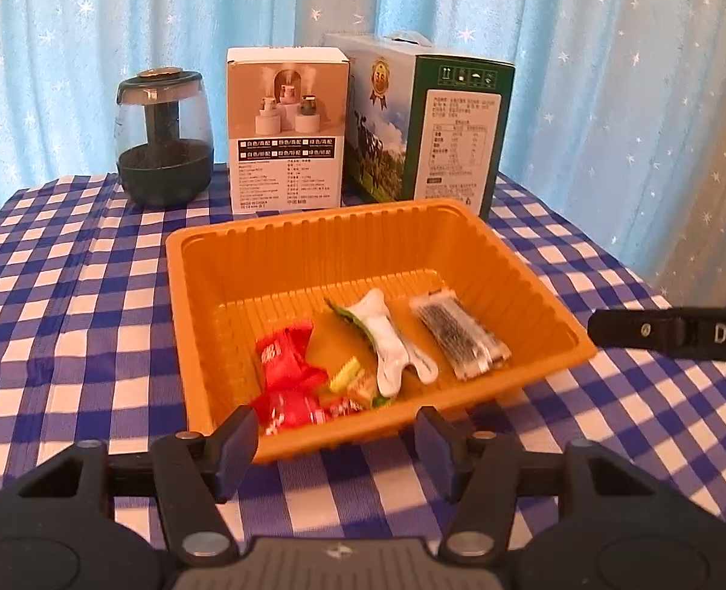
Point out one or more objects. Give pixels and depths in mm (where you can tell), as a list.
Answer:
- white box [286, 123]: 476 mm
- dark glass jar [163, 134]
- orange plastic tray [206, 310]
- green carton [428, 123]: 436 mm
- small yellow-green candy [346, 377]: 318 mm
- red wrapper [284, 381]: 294 mm

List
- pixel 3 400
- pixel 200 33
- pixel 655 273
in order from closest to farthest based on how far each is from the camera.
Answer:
pixel 3 400 < pixel 200 33 < pixel 655 273

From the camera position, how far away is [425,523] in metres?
0.247

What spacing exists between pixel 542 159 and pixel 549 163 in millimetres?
16

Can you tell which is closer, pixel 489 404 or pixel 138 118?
pixel 489 404

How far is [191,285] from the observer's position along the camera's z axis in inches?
12.50

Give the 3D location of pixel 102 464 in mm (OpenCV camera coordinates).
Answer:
(-53, 34, 76)

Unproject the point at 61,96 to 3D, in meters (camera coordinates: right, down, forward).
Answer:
(-0.582, -0.397, 0.676)

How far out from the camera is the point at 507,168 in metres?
0.878

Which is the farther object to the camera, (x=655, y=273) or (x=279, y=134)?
(x=655, y=273)

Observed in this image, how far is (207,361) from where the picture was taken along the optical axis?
0.889 ft

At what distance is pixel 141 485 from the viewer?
0.266 ft

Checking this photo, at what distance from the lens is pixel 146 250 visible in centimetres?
44.0

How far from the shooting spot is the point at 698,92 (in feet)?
2.403

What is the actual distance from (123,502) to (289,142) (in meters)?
0.404

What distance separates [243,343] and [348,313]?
8.6cm

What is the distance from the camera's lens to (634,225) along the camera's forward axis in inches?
35.68

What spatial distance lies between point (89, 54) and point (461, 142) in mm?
691
